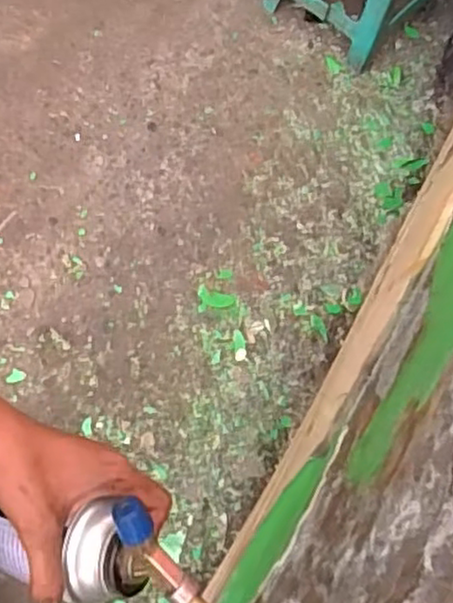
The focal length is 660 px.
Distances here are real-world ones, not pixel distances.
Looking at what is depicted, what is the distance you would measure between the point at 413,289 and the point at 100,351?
0.74 m

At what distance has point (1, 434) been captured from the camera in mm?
412

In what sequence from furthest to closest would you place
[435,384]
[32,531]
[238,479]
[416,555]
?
[238,479] > [435,384] > [416,555] > [32,531]

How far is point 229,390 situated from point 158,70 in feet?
2.55

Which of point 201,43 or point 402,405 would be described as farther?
point 201,43

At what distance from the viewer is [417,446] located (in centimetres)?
52.0

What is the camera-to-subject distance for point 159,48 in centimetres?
156.4

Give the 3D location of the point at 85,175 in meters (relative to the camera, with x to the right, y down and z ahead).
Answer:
(-0.322, -0.289, 1.451)

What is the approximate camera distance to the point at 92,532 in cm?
42.7

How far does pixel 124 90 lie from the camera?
153.0cm

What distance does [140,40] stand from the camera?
1.58 metres

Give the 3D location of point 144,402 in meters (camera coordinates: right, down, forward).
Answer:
(-0.166, 0.190, 1.332)

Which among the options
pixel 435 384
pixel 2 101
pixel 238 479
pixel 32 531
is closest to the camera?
pixel 32 531

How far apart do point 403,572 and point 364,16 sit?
1.36m

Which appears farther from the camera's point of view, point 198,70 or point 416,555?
point 198,70

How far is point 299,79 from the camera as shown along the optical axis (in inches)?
62.89

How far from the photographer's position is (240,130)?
5.021ft

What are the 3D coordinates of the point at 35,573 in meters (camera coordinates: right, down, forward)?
(-0.111, 0.152, 0.397)

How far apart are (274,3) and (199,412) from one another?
3.360 ft

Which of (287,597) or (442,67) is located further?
(442,67)

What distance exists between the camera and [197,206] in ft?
4.81

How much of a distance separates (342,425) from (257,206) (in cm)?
81.1

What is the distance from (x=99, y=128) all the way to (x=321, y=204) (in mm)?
546
